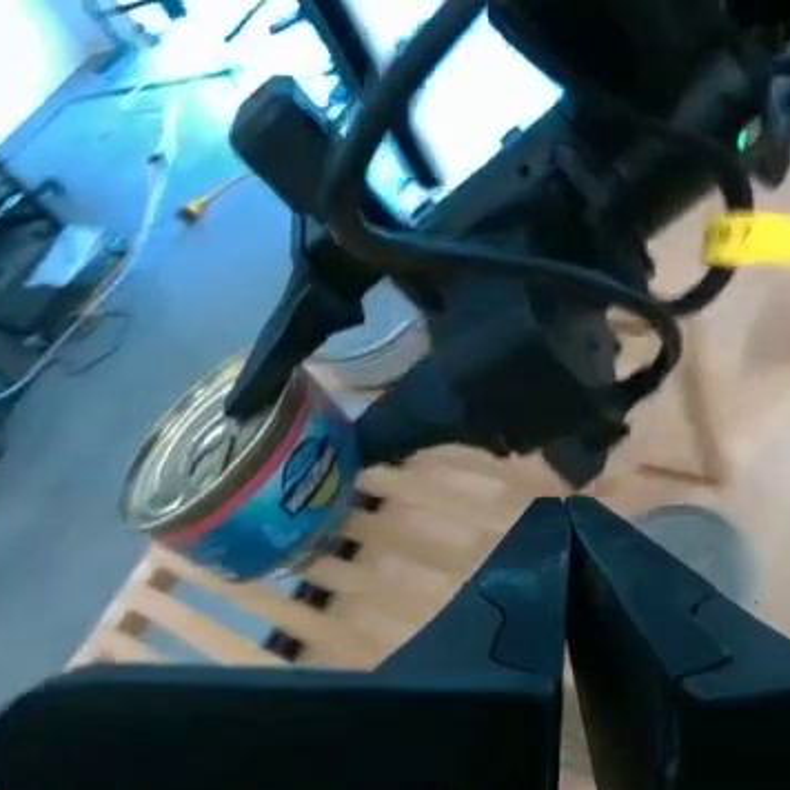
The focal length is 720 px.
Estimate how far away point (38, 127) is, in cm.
414.2
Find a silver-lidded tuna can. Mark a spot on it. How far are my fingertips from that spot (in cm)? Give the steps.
Where the fingertips would meet: pixel (543, 531), depth ≈ 11.0 cm
Silver-lidded tuna can: pixel (240, 489), depth ≈ 23.5 cm
Forward = object depth - fingertip depth = 23.5 - 11.0 = 12.5 cm
Right of the fingertips ≈ -8.7 cm
Down from the fingertips ≈ 0.8 cm
Total distance = √(forward² + right² + down²) = √(12.5² + (-8.7)² + 0.8²) = 15.3 cm
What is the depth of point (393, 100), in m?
0.160
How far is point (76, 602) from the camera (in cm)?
182.4
